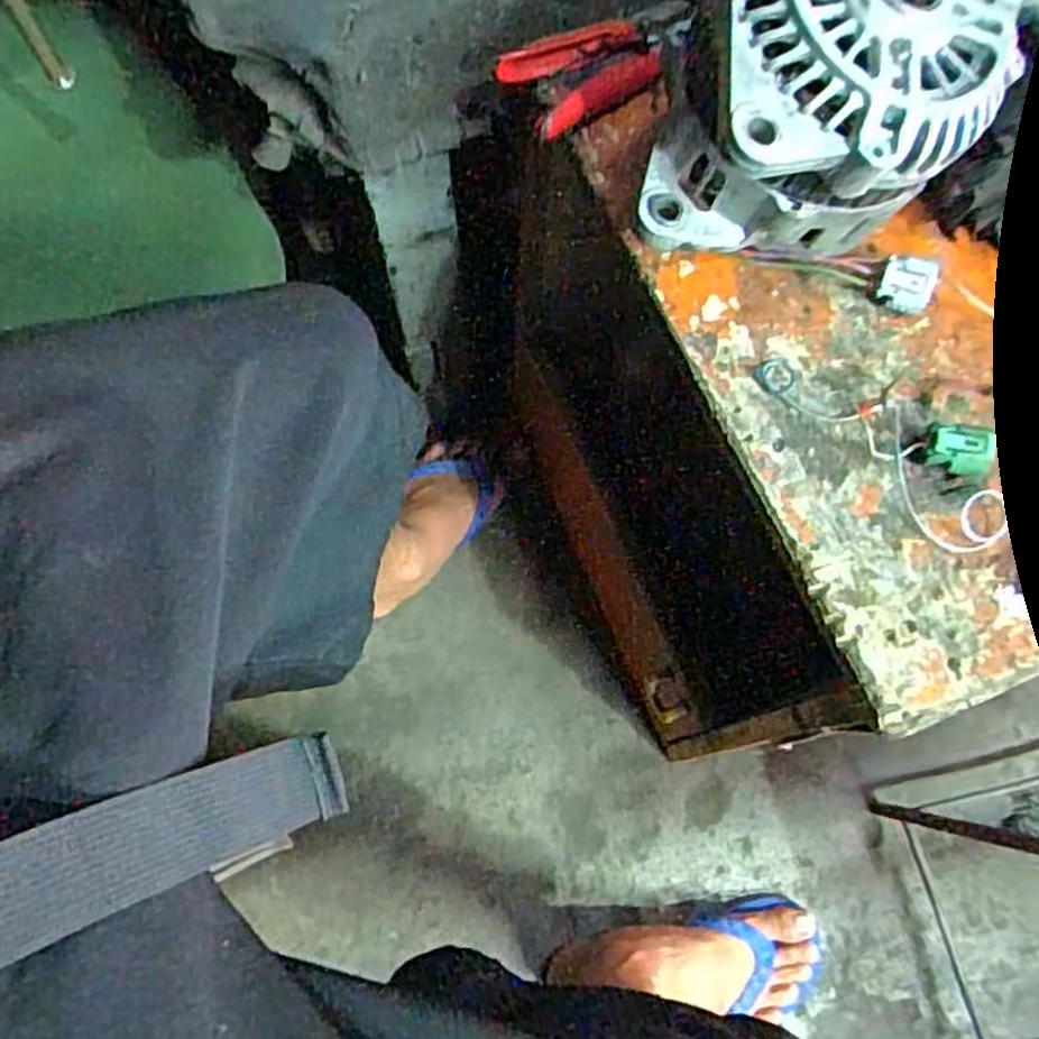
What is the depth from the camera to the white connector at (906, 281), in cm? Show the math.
Edges: (917, 257), (895, 313)
True span across the line of sight: about 3.2 cm
Span in the image = sqrt((917 - 895)^2 + (313 - 257)^2) = 60 px
Focal length: about 850 px
Distance = focal length * true span / span in the image = 850 * 3.2 / 60 = 45.3 cm
